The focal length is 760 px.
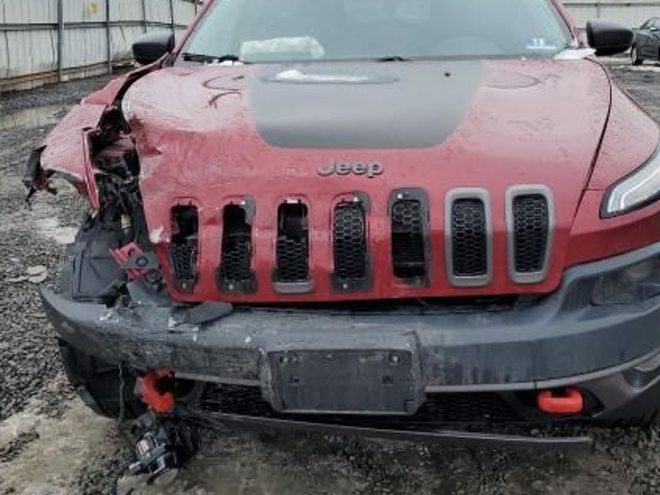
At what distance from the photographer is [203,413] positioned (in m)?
2.05

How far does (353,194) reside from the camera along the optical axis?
1.89m

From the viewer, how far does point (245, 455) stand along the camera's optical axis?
2.51 metres

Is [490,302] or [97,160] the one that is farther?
[97,160]

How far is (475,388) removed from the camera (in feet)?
5.89

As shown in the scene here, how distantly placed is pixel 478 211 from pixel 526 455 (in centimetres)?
101

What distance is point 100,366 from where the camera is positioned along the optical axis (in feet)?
7.17

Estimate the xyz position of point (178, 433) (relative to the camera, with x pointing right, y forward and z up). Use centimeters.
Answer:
(-46, 243, -57)

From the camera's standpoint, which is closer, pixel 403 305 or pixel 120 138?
pixel 403 305

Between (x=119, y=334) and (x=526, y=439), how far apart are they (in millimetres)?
1059

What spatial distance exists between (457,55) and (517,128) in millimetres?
1034

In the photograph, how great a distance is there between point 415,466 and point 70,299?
1.15 m

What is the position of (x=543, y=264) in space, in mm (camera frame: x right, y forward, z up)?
(517, 1823, -42)

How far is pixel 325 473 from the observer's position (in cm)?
240

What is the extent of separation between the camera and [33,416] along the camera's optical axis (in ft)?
9.16

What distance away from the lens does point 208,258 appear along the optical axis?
1942 mm

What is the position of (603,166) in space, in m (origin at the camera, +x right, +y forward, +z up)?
(0.72, 1.96, 0.21)

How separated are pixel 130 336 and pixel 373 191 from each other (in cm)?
71

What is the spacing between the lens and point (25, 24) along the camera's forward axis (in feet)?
45.2

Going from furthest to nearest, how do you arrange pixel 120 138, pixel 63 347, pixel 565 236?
pixel 120 138, pixel 63 347, pixel 565 236

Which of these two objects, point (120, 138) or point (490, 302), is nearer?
point (490, 302)

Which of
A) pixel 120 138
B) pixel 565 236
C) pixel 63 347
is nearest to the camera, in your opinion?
pixel 565 236

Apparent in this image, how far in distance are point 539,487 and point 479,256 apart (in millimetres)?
869
